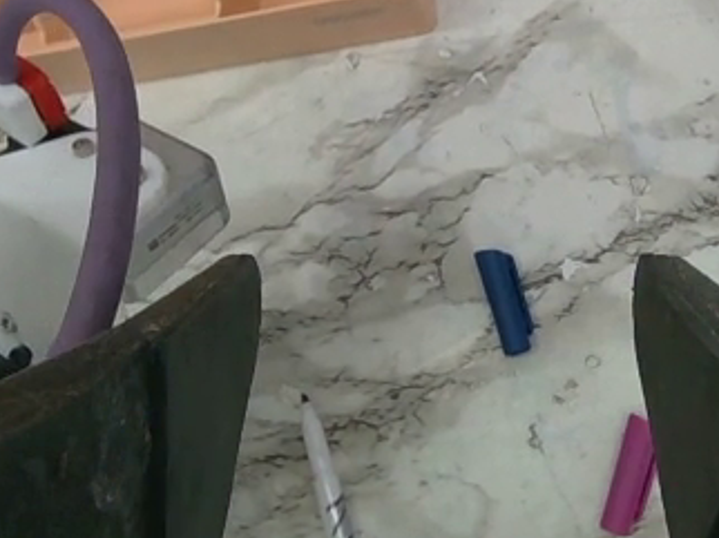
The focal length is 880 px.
- Left or right of the gripper: the blue cap seen at (x=494, y=262)?
1: right 2: left
- 1
- Side of the magenta pen cap seen at (x=633, y=478) with respect to the end effector: left or right?
1: right 2: left
- 1
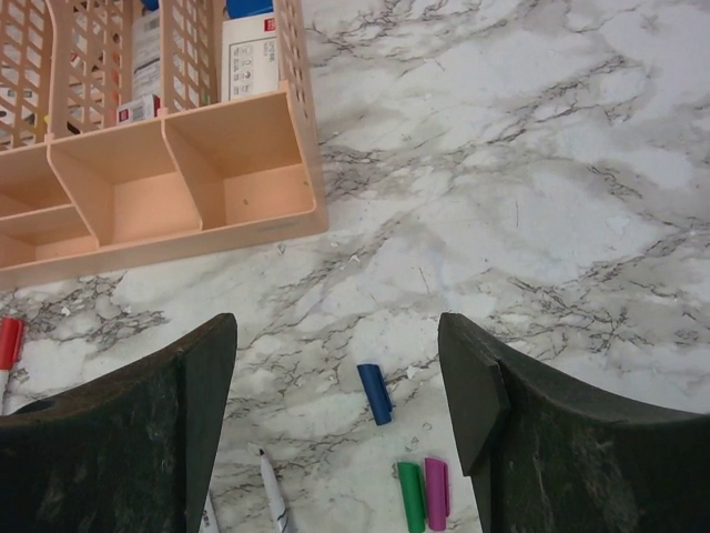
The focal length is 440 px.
- Left or right of the gripper: the magenta cap seen at (x=437, y=469)?
1: right 2: left
- 1
- Side of the pen seen at (x=277, y=505) with respect to the end effector: left or right?
1: right 2: left
- 2
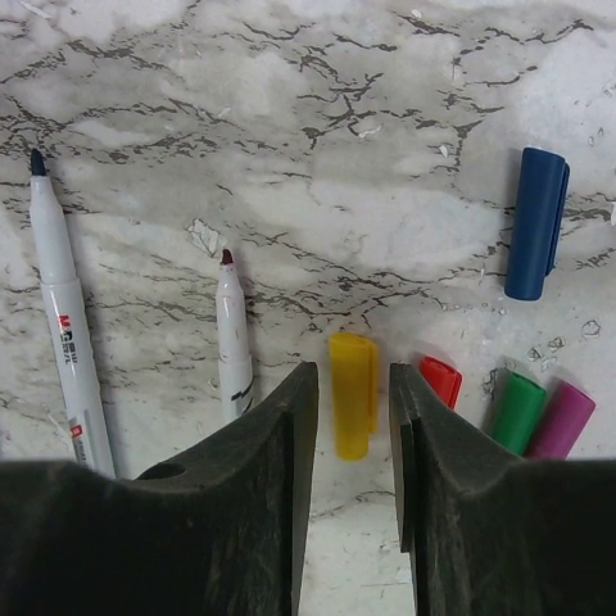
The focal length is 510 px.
- Left or right of the gripper: the blue cap seen at (x=544, y=170)?
1: left 2: right
- 2
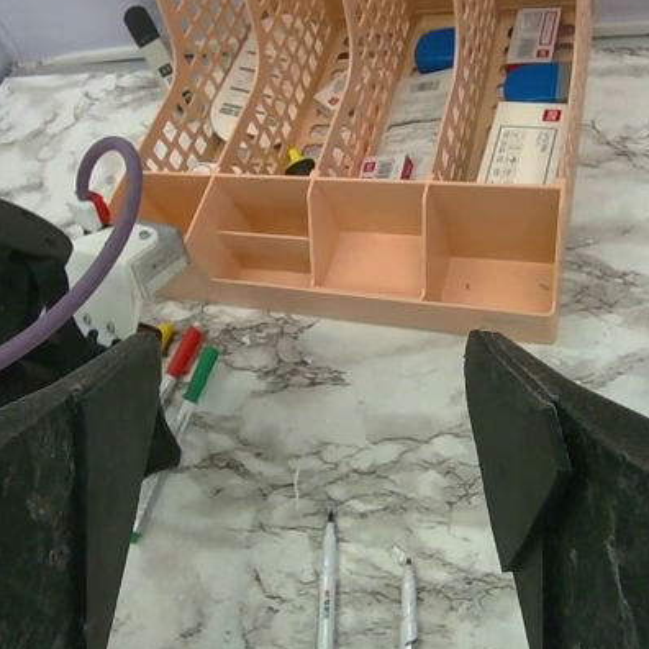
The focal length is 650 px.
- Left or right of the gripper: the green cap?
1: left 2: right
- 1
